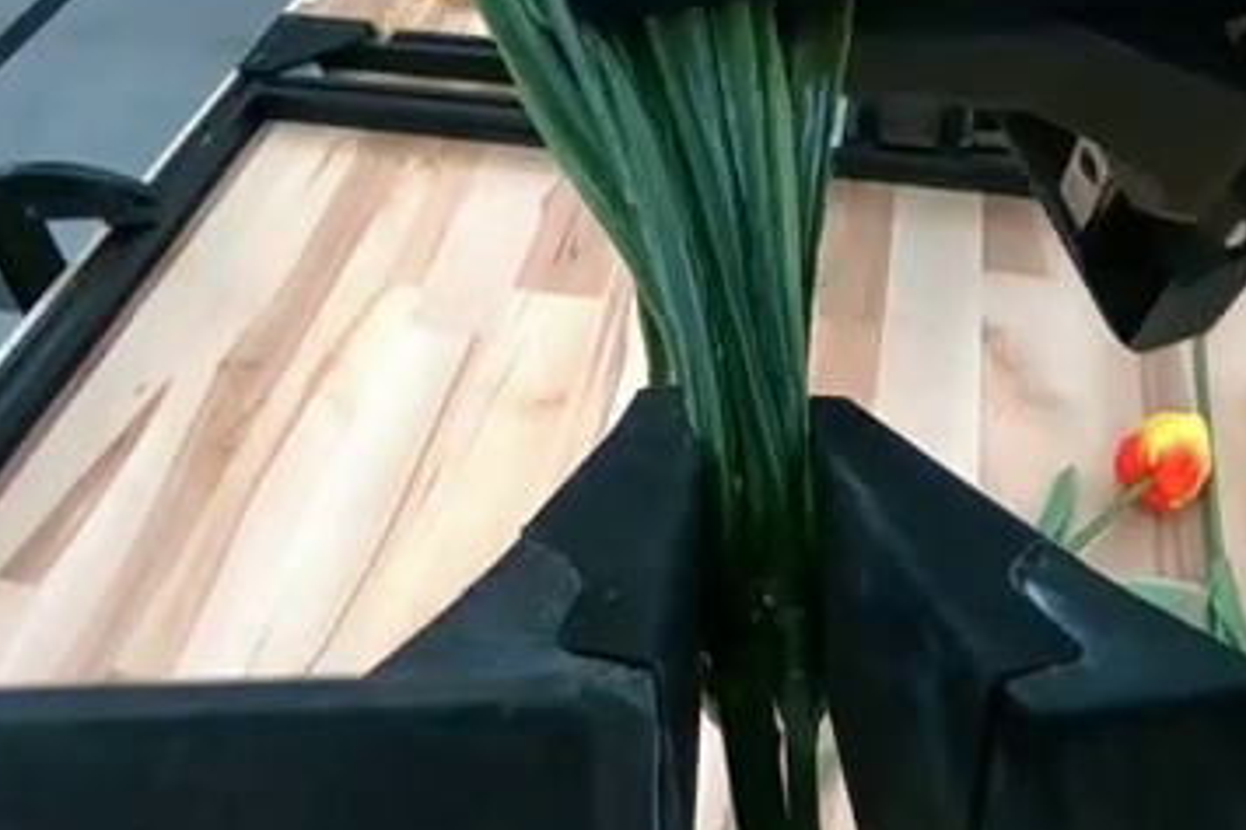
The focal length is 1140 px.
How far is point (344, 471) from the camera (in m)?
0.478
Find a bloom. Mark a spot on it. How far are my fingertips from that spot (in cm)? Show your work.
Where the fingertips would meet: pixel (754, 454), depth: about 11.0 cm
Bloom: pixel (1170, 450), depth: about 43.8 cm
Ahead = object depth - fingertip depth = 43.8 - 11.0 = 32.8 cm
Right of the fingertips: about 19.2 cm
Down from the fingertips: about 5.6 cm
Total distance = sqrt(ahead^2 + right^2 + down^2) = sqrt(32.8^2 + 19.2^2 + 5.6^2) = 38.4 cm
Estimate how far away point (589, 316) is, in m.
0.538
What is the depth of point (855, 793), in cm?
9.1
